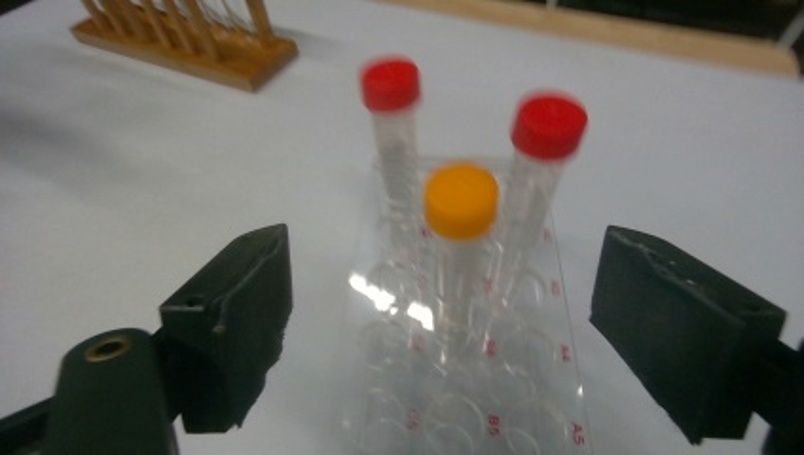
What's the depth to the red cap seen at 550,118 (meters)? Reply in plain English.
The red cap seen at 550,118 is at a depth of 0.12 meters.
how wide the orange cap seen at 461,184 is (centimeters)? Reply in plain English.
The orange cap seen at 461,184 has a width of 2 centimeters.
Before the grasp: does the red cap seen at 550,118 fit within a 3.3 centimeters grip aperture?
Yes
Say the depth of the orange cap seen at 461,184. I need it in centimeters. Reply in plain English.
The distance between the lens and the orange cap seen at 461,184 is 11 centimeters.
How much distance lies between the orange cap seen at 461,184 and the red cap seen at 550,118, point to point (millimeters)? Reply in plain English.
Taking depth into account, the orange cap seen at 461,184 and the red cap seen at 550,118 are 34 millimeters apart.
